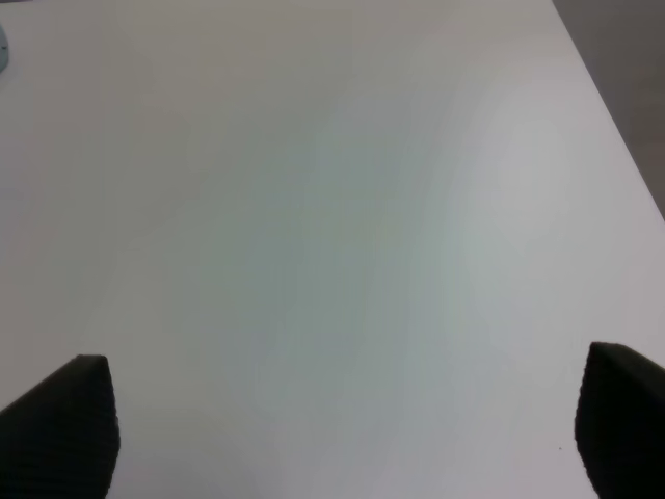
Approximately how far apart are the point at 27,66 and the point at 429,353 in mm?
416

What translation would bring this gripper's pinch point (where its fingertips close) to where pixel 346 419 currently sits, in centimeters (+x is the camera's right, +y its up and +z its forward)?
(0.5, -6.6, 24.5)

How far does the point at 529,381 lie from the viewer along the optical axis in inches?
15.03

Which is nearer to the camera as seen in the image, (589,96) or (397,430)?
(397,430)

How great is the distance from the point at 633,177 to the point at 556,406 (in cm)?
20.4

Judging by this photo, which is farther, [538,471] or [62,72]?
[62,72]

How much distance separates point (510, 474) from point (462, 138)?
260 millimetres

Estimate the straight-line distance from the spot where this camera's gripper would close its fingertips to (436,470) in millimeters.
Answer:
253

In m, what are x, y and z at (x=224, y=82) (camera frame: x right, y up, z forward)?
(-0.089, 0.144, 0.529)

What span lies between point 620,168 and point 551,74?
0.114 m

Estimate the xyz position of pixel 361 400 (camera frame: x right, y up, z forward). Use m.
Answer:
(0.018, -0.087, 0.372)

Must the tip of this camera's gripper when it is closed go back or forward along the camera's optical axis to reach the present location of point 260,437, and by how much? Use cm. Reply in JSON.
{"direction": "forward", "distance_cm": 23.8}

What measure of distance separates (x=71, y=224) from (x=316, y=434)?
8.93 inches

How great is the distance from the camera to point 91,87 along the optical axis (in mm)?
523

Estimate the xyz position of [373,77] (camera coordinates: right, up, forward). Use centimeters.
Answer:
(3.7, 15.0, 53.8)

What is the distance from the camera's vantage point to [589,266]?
1.409 feet

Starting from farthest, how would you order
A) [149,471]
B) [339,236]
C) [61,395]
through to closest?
[339,236]
[149,471]
[61,395]

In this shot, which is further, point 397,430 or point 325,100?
point 325,100

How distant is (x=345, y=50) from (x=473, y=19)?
0.421 feet

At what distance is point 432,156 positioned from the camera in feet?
1.595

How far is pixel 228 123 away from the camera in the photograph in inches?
19.72

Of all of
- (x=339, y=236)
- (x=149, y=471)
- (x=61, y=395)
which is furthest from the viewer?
(x=339, y=236)

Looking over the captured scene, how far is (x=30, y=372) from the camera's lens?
0.377m

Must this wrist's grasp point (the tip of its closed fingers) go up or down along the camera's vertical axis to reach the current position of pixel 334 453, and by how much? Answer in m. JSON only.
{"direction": "down", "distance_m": 0.082}

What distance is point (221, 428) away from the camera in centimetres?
36.0

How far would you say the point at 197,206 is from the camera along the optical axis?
0.451 metres

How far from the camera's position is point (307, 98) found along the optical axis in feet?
1.706
